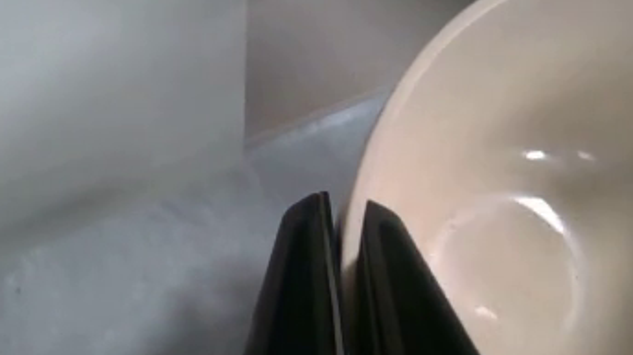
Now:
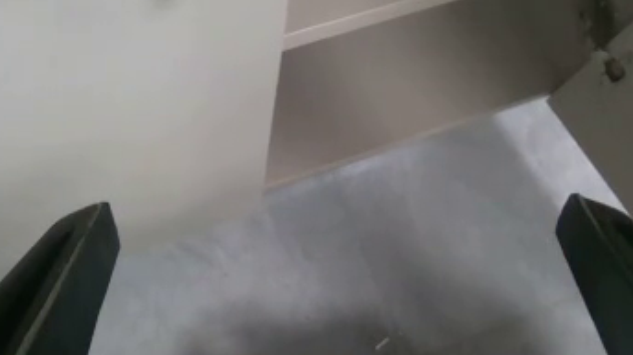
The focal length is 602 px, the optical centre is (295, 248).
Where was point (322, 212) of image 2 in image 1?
[308, 164]
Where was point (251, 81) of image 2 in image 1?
[216, 27]
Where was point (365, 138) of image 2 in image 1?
[347, 85]
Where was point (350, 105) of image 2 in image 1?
[330, 51]
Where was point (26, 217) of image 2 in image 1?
out of view
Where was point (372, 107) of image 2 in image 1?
[353, 52]
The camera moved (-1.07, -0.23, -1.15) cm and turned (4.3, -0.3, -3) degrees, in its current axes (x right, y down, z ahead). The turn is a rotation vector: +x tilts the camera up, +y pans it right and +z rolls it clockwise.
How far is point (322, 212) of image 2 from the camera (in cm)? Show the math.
In image 1: (308, 164)
Lens distortion: small
With the camera's turn undone = (308, 164) rotated by (-4.3, 0.3, 3) degrees = (314, 211)
Shift in x = 314 - 322 = -8 px, too small to triangulate
Estimated depth: about 78.4 cm
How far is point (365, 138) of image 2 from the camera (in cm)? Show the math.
In image 1: (347, 85)
Lens distortion: small
With the camera's turn undone = (347, 85) rotated by (-4.3, 0.3, 3) degrees = (356, 135)
Shift in x = 356 - 365 = -9 px, too small to triangulate
Estimated depth: about 67.5 cm
